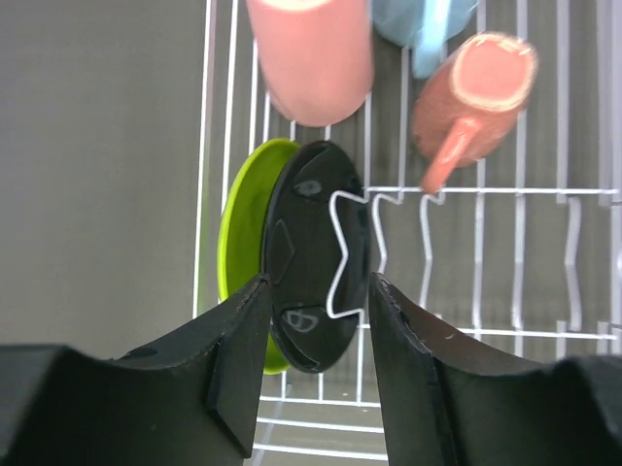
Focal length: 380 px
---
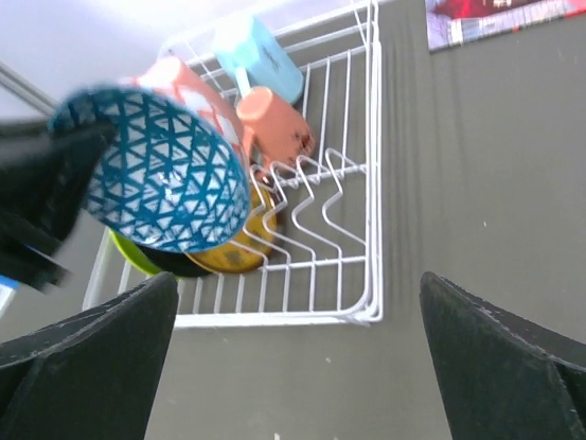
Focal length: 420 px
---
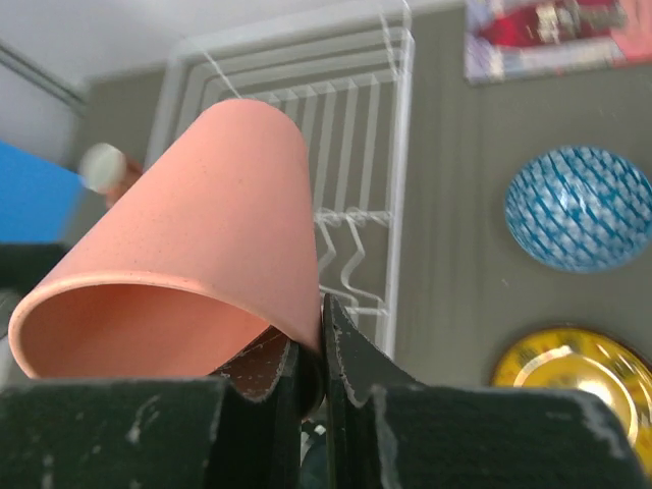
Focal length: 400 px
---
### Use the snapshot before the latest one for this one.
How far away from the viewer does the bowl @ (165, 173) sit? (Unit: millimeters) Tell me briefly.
It's roughly 290 mm from the lens.

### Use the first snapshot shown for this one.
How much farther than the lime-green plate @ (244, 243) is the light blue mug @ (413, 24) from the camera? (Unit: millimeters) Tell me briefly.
The gap is 69 mm.

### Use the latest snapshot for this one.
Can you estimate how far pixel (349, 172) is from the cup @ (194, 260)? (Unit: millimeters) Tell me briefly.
I get 436 mm.

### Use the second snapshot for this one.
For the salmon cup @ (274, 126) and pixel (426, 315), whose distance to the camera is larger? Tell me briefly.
The farther one is the salmon cup @ (274, 126).

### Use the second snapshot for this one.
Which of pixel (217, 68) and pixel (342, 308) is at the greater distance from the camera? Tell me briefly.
Pixel (217, 68) is farther.

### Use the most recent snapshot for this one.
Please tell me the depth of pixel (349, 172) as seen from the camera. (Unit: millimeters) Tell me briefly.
It's 511 mm away.

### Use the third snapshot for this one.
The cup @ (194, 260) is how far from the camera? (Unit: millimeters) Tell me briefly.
About 90 mm from the camera.

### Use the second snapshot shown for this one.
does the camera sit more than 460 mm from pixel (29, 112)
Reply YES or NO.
YES

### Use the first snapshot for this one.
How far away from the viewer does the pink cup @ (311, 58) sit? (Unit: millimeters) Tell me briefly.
Around 222 mm.

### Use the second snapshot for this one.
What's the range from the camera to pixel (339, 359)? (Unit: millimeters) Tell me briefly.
Close to 409 mm.

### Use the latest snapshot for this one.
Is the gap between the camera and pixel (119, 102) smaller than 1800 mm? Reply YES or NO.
YES

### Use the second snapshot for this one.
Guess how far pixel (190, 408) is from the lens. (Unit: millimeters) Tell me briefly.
Pixel (190, 408) sits about 462 mm away.

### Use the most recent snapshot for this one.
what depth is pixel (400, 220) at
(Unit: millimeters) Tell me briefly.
It's roughly 472 mm from the lens.

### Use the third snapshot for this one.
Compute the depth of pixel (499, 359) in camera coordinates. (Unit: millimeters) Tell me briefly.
Approximately 396 mm.

